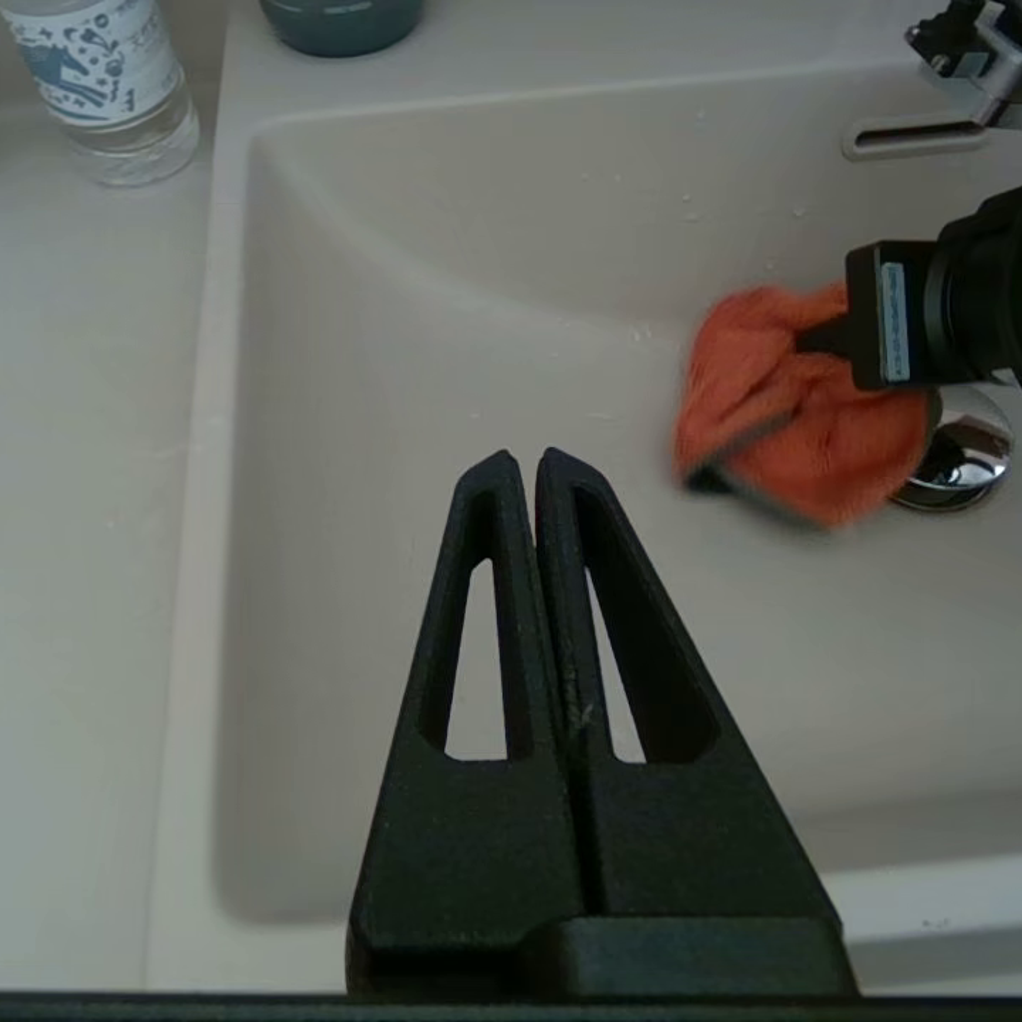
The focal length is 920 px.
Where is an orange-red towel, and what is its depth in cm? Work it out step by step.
Pixel: (806, 442)
Opposite edges: (690, 360), (927, 435)
Size in the image = √((927 - 690)² + (435 - 360)²) = 249 px
Actual size ≈ 9.9 cm
Distance = focal length × actual size / size in the image = 920 × 9.9 / 249 = 36.6 cm
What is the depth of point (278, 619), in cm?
27.8
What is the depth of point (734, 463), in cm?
38.4
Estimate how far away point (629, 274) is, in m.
0.439
